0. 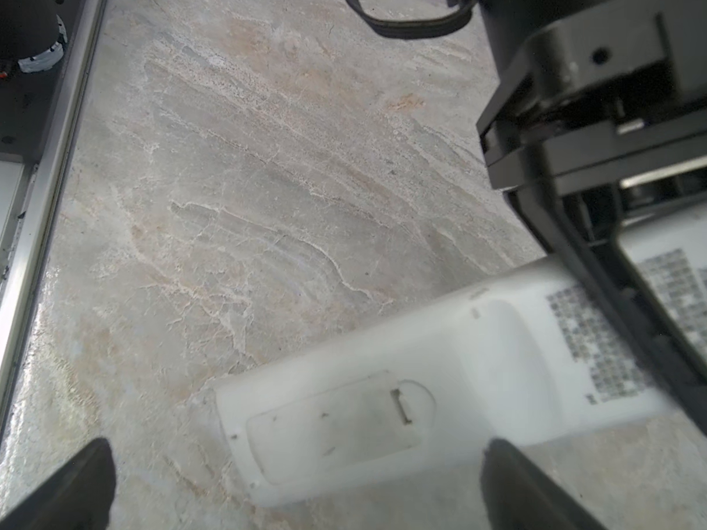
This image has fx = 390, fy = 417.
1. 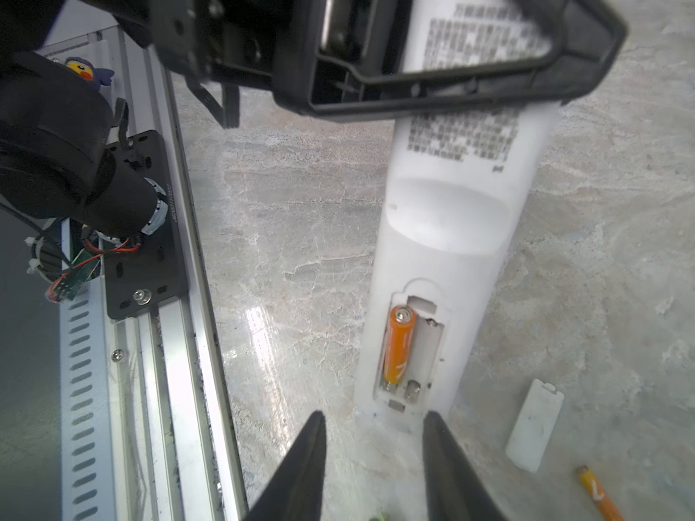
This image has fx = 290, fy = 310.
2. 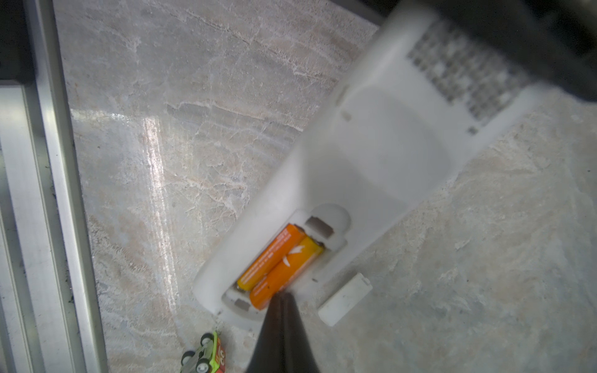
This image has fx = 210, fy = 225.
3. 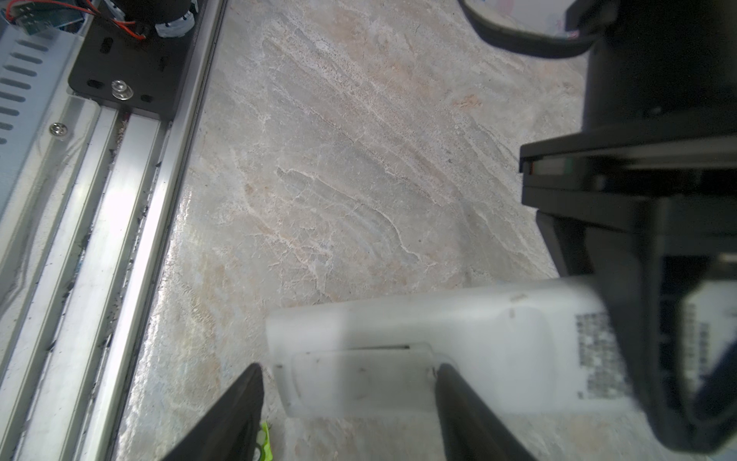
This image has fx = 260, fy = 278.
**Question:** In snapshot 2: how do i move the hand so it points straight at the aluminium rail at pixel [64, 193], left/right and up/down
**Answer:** 17.5 cm to the left, then 0.7 cm up.

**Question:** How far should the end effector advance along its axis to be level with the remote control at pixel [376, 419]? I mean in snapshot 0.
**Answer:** 2.7 cm.

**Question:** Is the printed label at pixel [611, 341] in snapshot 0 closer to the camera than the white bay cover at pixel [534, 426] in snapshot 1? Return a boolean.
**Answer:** True

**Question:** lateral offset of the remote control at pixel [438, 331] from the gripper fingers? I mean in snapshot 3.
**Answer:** 3.6 cm to the right.

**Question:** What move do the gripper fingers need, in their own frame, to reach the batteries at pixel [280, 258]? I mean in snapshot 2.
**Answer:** 0.0 cm to the right, then 2.5 cm up, then 0.2 cm forward.

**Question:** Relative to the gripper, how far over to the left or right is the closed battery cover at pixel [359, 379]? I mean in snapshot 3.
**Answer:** 0.5 cm to the right.

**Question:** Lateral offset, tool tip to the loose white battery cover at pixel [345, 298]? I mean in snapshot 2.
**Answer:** 6.7 cm to the right.

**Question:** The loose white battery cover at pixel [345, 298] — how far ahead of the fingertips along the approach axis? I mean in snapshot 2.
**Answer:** 8.2 cm.

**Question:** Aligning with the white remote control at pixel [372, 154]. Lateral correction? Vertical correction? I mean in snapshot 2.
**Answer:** 2.9 cm to the right, then 6.6 cm up.

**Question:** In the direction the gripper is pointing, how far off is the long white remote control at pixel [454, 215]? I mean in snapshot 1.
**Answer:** 3.5 cm.

